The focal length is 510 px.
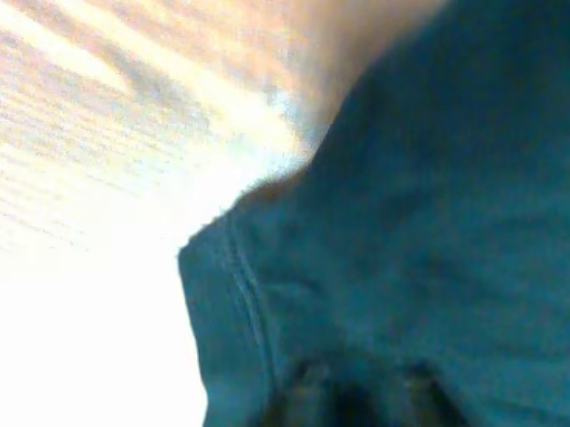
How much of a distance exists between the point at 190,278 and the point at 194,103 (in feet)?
0.179

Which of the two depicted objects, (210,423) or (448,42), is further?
(210,423)

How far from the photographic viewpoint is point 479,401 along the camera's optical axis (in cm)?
16.0

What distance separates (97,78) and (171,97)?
0.89 inches

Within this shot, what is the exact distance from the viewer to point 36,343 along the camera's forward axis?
17.7cm

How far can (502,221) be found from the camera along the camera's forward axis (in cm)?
14.7

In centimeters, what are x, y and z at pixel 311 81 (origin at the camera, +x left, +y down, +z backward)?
(-0.8, -3.9, -15.0)

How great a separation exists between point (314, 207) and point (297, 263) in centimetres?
1.9

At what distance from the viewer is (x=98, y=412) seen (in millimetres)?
178

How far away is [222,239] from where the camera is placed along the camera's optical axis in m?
0.162

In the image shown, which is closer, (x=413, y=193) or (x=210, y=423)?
(x=413, y=193)

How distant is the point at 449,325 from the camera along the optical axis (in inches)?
6.20

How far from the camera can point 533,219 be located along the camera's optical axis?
14.5 centimetres

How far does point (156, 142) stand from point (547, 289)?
129 millimetres

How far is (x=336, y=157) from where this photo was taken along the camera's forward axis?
0.498ft

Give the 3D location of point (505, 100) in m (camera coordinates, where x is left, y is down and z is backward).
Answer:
(-0.065, -0.033, -0.140)

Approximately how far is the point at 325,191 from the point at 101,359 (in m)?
0.092

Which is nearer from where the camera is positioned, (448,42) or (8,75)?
(448,42)

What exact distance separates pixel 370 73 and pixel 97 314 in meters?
0.115

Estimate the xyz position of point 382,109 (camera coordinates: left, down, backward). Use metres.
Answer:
(-0.029, -0.031, -0.147)

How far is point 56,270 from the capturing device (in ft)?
0.562
